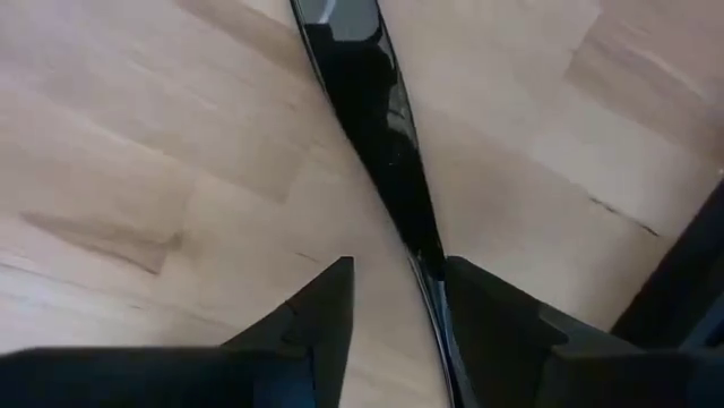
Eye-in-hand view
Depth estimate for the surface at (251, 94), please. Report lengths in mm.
97
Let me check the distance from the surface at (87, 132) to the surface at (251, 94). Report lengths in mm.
44
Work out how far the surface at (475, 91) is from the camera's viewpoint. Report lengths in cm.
10.2
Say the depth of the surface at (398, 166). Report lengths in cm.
10.6
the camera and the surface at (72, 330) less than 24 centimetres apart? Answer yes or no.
yes
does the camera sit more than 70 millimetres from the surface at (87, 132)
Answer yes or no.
yes
